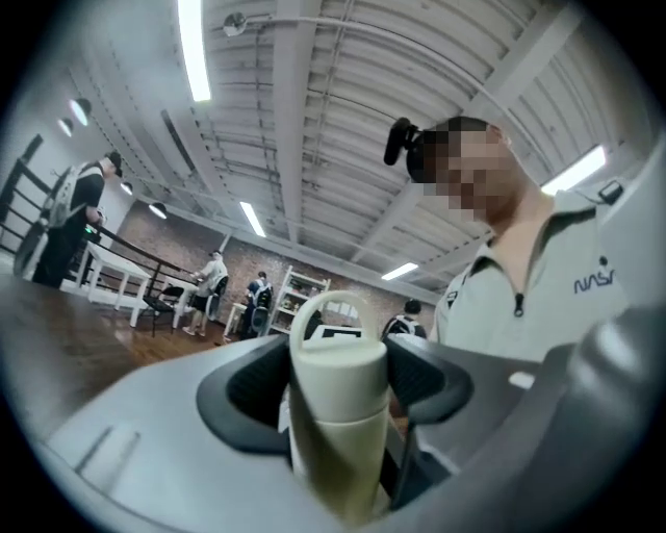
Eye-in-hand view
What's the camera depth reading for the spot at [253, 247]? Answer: About 3.99 m.
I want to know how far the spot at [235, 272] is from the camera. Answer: About 3.68 m.
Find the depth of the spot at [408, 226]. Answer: About 2.58 m.
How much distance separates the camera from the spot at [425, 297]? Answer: About 4.37 m.
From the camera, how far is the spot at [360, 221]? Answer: About 2.86 m.
